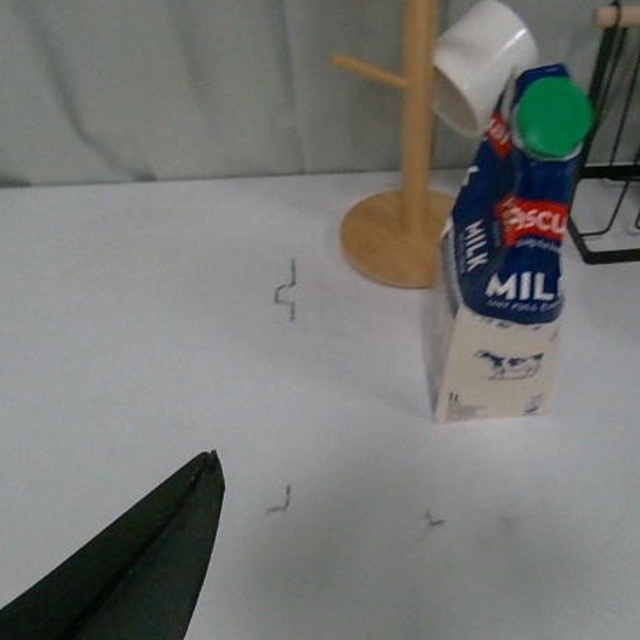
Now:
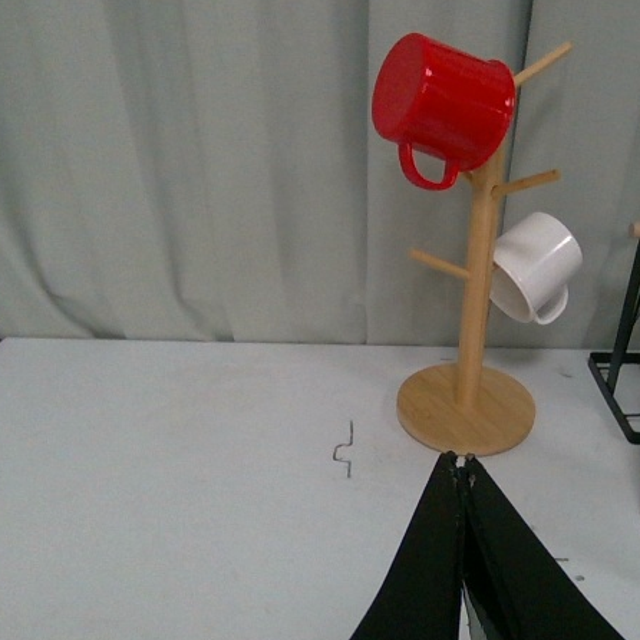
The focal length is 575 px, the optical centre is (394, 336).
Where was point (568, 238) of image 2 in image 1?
[522, 32]
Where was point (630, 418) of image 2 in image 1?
[586, 237]
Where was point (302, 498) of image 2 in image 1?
[244, 346]
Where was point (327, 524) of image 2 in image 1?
[272, 370]
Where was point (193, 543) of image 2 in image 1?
[133, 400]
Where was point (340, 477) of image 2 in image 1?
[283, 320]
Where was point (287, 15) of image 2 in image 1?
out of view
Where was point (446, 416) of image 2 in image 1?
[393, 248]
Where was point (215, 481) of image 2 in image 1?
[151, 335]
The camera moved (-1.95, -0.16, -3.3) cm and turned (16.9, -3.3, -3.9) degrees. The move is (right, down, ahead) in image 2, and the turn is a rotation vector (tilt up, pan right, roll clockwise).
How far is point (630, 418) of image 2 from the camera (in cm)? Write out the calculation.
Match in image 1: (586, 237)
Lens distortion: small
Without the rotation = (586, 237) rotated by (-16.9, 3.3, 3.9) degrees = (624, 422)
Parallax in x = 624 - 630 = -6 px, too small to triangulate
Depth by eye ≈ 52.0 cm
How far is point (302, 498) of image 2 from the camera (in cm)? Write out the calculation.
Match in image 1: (244, 346)
Lens distortion: small
Without the rotation = (244, 346) rotated by (-16.9, 3.3, 3.9) degrees = (267, 510)
Parallax in x = 267 - 302 = -35 px
Pixels from centre = 267 - 394 = -127 px
Depth = (focal length × move right - pixels from centre × move ahead) / parallax = (575 × (-1.95) - (-127) × (-3.3)) / (-35) = (-1121.25 - 419.1) / (-35) = -1540.35 / (-35) = 44.0 cm
